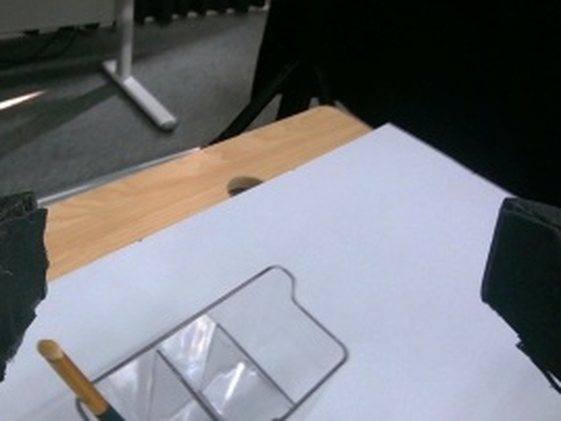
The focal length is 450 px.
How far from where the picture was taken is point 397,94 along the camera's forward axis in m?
1.378

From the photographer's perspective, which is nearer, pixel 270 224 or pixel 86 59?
pixel 270 224

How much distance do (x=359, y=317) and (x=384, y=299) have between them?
0.035 meters

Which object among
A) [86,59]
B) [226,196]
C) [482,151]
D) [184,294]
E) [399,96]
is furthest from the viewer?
[86,59]

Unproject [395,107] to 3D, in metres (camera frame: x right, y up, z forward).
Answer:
(0.337, 0.310, 1.401)

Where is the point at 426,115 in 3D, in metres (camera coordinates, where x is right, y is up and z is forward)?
(0.405, 0.269, 1.330)

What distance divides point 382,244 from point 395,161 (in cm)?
15.7

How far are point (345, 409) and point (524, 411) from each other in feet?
0.452

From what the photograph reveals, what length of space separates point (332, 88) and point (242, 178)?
1.141 meters

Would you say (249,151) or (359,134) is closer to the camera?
(249,151)

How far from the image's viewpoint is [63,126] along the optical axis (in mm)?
1467

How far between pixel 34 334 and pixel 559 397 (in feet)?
1.277

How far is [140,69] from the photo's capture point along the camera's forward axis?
1.865 metres

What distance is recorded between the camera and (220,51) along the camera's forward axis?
217.7 cm

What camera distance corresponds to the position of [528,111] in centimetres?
111.6

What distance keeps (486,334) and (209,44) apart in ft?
6.860

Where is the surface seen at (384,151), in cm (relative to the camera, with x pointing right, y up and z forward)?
(12.7, 7.5, 58.4)

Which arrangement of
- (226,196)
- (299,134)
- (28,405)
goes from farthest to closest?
(299,134) > (226,196) > (28,405)

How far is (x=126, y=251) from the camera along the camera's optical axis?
1.199 ft

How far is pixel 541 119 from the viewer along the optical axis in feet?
3.620

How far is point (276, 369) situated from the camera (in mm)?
274

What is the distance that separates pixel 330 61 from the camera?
1532 millimetres

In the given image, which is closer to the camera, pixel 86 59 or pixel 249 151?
pixel 249 151
